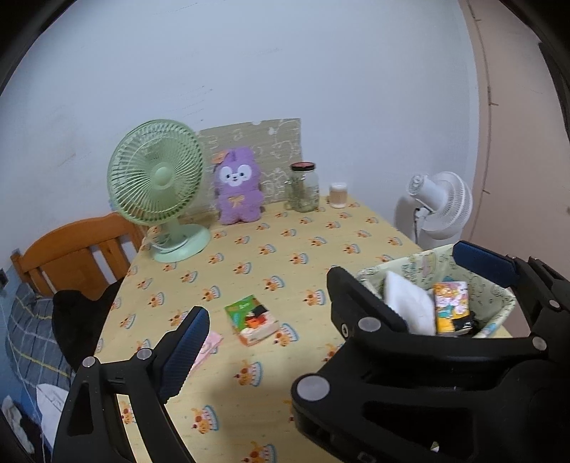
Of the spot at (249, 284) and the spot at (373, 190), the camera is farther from the spot at (373, 190).
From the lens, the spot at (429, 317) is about 22.5 cm away.
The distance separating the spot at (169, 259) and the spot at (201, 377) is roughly 32.6 cm.
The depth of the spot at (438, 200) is 66.9 cm.
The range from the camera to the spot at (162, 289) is 39.3 cm.
